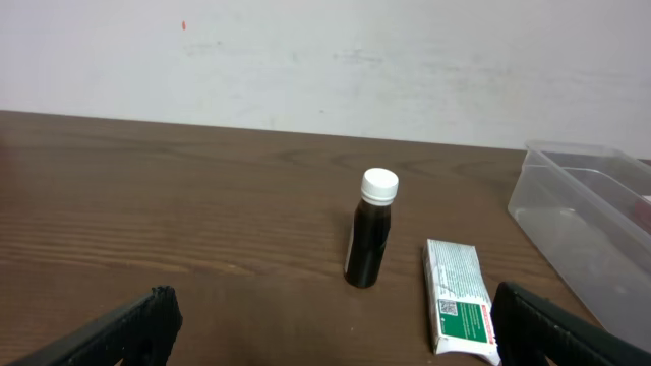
**Question:** am i left of the white cap
Reply YES or NO.
**Answer:** YES

**Question:** The container at pixel (580, 204), left of the hand or right of it?
**Answer:** right

**Question:** from the fingertips, is the bottle under 12 cm away
Reply YES or NO.
**Answer:** NO

**Question:** Moving forward 10 cm along where it's aimed, does the hand stay short of the white cap? Reply YES or NO.
**Answer:** YES

**Question:** How far is it, along the gripper's heading, from the fingertips to the container at pixel (580, 204) in centimeters?
**Answer:** 21.5

